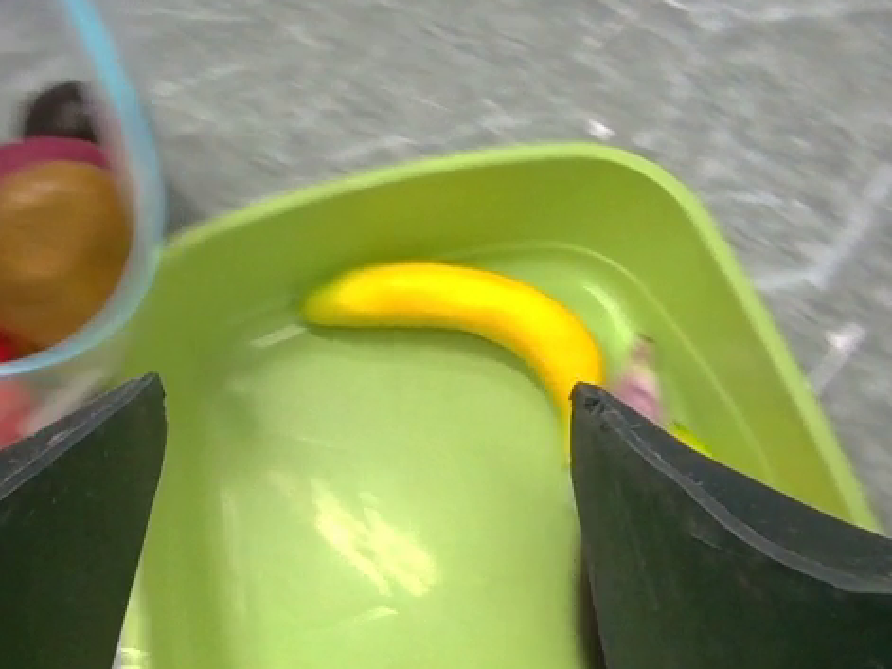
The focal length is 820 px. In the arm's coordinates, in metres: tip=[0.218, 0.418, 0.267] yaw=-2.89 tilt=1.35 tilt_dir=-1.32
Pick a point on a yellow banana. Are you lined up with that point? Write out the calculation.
Yellow banana: at (442, 296)
Going straight down, the gripper lands at: (404, 595)
Error right in the picture ≈ 0.021 m
Error up in the picture ≈ 0.135 m
Picture right, in the arm's axes = (cos(yaw), sin(yaw)) = (cos(-2.89), sin(-2.89)) = (-0.969, -0.249)
Picture up, in the arm's axes = (-sin(yaw), cos(yaw)) = (0.249, -0.969)
Move = error right × picture right + error up × picture up = 0.021 × (-0.969, -0.249) + 0.135 × (0.249, -0.969) = (0.013, -0.136) m
Target = tip + move = (0.218, 0.418) + (0.013, -0.136) = (0.231, 0.282) m
Length of the move = √(0.013² + (-0.136)²) = 0.137 m
Lined up (within 0.02 m)? 0.137 ≥ 0.02, so no
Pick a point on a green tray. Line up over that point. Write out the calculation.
Green tray: at (347, 628)
Going straight down, the gripper lands at: (404, 595)
Error right in the picture ≈ -0.025 m
Error up in the picture ≈ -0.014 m
Picture right, in the arm's axes = (cos(yaw), sin(yaw)) = (cos(-2.89), sin(-2.89)) = (-0.969, -0.249)
Picture up, in the arm's axes = (-sin(yaw), cos(yaw)) = (0.249, -0.969)
Move = error right × picture right + error up × picture up = -0.025 × (-0.969, -0.249) + (-0.014) × (0.249, -0.969) = (0.021, 0.020) m
Target = tip + move = (0.218, 0.418) + (0.021, 0.020) = (0.239, 0.438) m
Length of the move = √(0.021² + 0.020²) = 0.029 m
Lined up before moving (within 0.02 m)? 0.029 ≥ 0.02, so no
